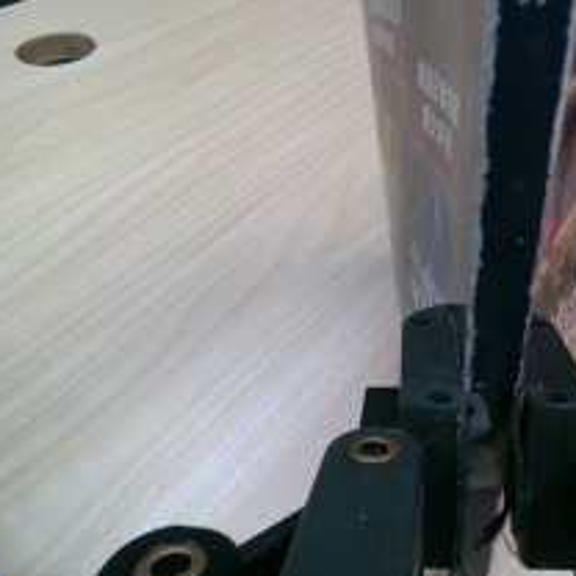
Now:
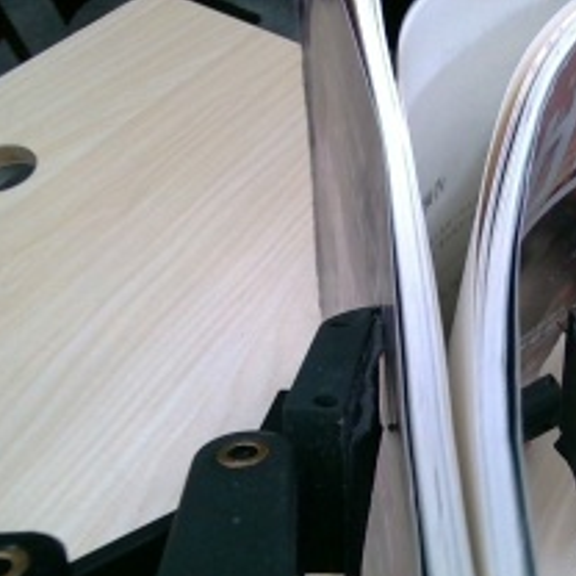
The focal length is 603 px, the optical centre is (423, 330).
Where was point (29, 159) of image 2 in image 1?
[88, 43]
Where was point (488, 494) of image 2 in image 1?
moved
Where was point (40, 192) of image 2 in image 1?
[95, 68]
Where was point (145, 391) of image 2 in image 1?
[186, 235]
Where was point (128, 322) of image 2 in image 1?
[175, 175]
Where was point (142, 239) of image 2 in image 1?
[198, 109]
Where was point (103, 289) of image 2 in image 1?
[151, 146]
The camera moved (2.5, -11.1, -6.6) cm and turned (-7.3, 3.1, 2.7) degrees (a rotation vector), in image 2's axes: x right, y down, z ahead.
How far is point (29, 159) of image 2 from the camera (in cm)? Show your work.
Same point in image 1: (88, 43)
Lens distortion: small
Without the rotation = (88, 43) rotated by (7.3, -3.1, -2.7) degrees = (0, -51)
Parallax in y = -51 - 159 = -210 px
Pixels from centre = -51 - 330 = -381 px
Depth = (focal length * move down - pixels from centre * move ahead) / parallax = (603 * (-11.1) - (-381) * (-6.6)) / (-210) = (-6693.3 - 2514.6) / (-210) = -9207.9 / (-210) = 43.8 cm
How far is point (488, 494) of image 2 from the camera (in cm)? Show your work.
Same point in image 1: it moved, so can't triangulate
Depth by eye: about 6.9 cm
